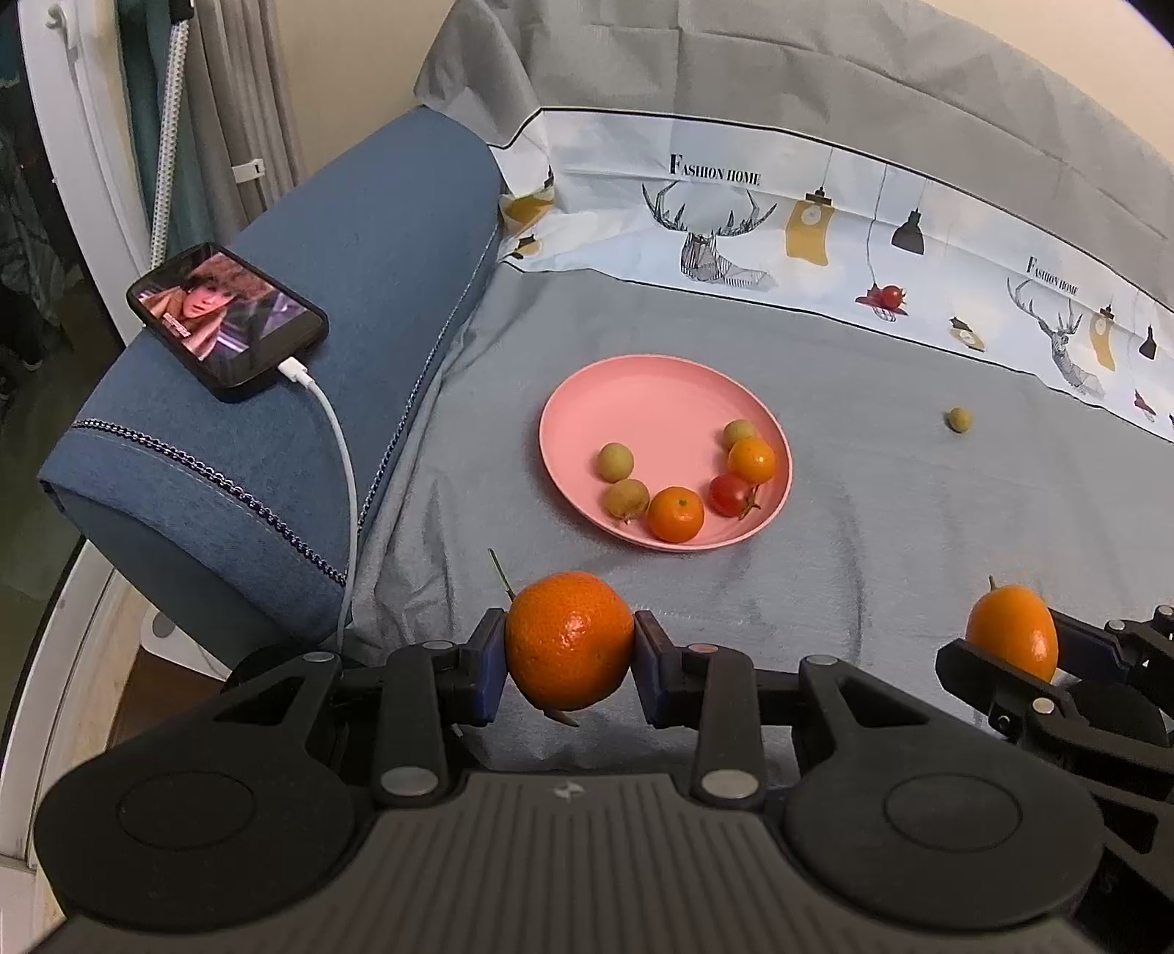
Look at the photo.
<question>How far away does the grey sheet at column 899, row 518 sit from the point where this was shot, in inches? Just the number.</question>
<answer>16.1</answer>
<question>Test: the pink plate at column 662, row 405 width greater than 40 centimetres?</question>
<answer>Nope</answer>
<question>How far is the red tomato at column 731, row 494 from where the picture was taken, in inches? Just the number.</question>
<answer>15.4</answer>
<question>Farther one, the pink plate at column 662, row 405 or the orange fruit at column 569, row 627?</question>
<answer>pink plate</answer>
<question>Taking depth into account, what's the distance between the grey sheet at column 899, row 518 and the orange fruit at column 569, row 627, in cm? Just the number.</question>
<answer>39.4</answer>
